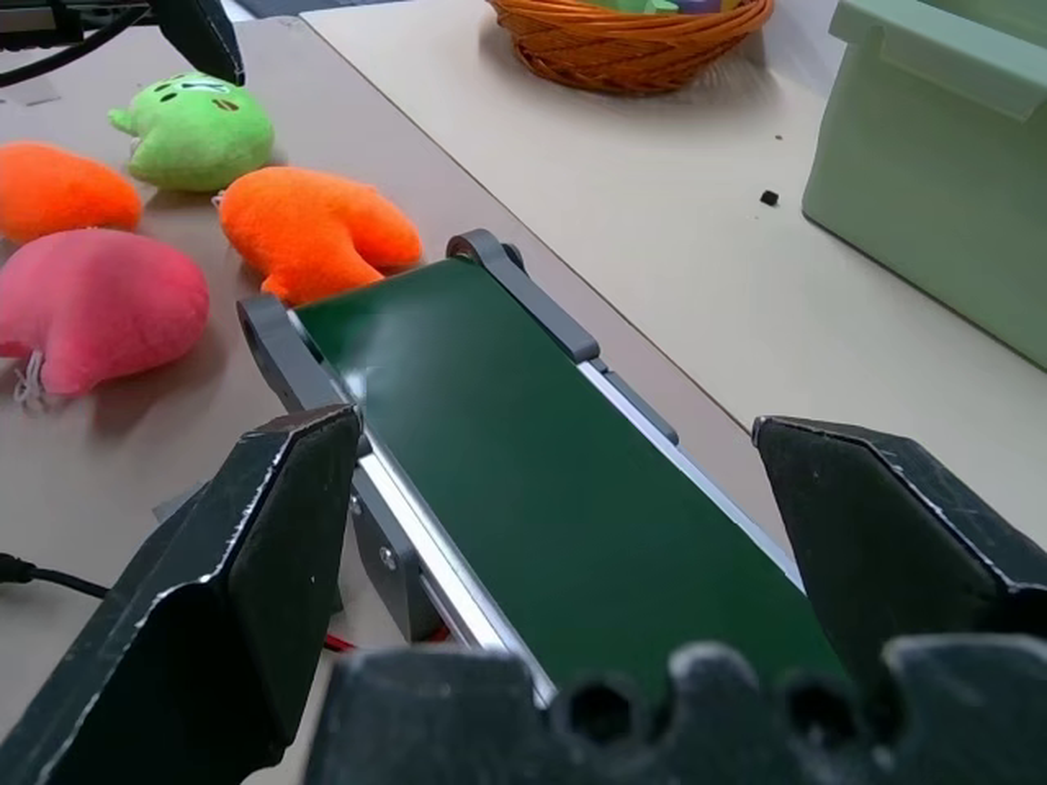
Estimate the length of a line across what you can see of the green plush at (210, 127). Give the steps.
True size ≈ 8.8 cm
Opposite edges: (129, 159), (261, 107)
Size in the image = √((261 − 129)² + (159 − 107)²) = 142 px
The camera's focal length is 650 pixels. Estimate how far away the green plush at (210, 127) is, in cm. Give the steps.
Distance from the camera = focal length × true size ÷ size in the image = 650 × 8.8 ÷ 142 = 40.3 cm
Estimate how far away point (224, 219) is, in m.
0.34
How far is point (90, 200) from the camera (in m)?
0.33
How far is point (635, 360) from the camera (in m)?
0.36
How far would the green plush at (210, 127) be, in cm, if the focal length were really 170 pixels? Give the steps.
Distance from the camera = focal length × true size ÷ size in the image = 170 × 8.8 ÷ 142 = 10.5 cm
